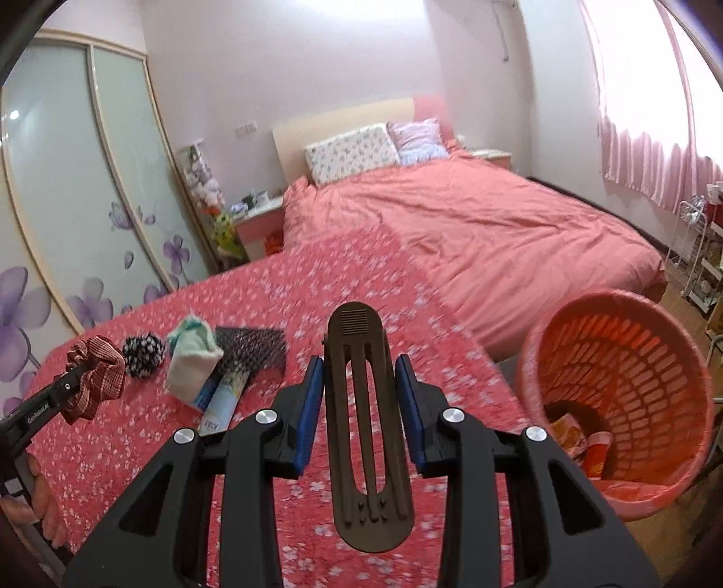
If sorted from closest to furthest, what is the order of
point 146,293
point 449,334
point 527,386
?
1. point 527,386
2. point 449,334
3. point 146,293

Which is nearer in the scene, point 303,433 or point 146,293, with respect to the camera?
point 303,433

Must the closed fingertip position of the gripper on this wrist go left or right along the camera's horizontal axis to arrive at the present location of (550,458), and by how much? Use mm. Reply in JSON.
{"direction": "right", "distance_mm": 48}

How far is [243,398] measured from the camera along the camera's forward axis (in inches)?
9.97

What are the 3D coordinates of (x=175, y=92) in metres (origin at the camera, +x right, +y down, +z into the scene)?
(-1.535, -1.663, 1.436)

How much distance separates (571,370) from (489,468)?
39.9cm

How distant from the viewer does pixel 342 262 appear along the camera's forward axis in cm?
43.0

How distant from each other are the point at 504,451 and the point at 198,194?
237.1 centimetres

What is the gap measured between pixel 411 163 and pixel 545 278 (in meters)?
1.581

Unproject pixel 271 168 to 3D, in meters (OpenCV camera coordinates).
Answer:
(-0.743, -1.034, 2.043)

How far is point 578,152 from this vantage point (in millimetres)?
1759

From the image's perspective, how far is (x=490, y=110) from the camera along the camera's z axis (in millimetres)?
2071

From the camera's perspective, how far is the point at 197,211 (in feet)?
6.505

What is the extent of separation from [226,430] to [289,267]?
29.3cm

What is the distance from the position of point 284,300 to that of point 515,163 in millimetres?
3046

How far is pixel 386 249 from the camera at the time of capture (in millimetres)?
434

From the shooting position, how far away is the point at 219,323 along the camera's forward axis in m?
0.367

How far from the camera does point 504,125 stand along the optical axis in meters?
2.173

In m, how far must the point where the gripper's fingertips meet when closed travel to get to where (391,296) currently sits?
0.213

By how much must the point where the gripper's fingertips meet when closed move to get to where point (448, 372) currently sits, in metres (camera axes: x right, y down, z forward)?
(0.076, 0.032, 0.104)

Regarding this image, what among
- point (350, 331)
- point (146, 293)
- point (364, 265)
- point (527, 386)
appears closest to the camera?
point (350, 331)

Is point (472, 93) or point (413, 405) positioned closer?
point (413, 405)

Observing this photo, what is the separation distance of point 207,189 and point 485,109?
2598mm

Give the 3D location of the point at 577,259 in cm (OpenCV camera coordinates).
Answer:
(67.4, -10.9, 67.8)

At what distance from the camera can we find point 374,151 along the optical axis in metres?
1.899

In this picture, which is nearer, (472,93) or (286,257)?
(286,257)

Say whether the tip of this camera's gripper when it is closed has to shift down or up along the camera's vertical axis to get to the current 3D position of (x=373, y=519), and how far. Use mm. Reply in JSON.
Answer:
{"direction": "down", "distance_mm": 39}
